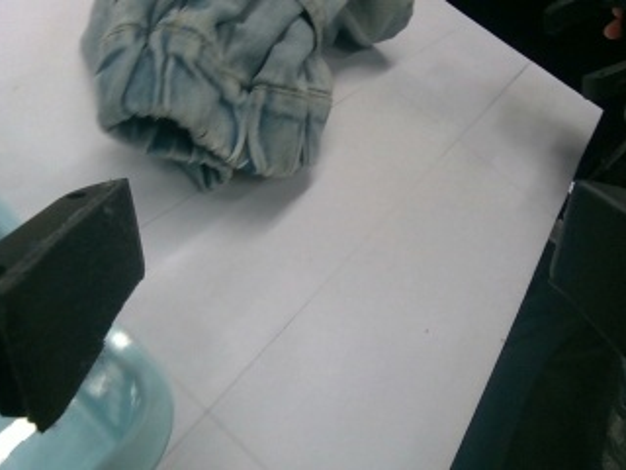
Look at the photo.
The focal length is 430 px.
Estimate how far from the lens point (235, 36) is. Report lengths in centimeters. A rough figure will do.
About 22 cm from the camera.
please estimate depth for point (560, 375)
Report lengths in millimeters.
The camera is 258 mm from point (560, 375).
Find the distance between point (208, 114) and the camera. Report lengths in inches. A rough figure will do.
Somewhere near 8 in.
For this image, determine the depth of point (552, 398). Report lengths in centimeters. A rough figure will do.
Somewhere near 25 cm.
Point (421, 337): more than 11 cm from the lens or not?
Yes.
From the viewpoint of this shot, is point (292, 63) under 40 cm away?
Yes.
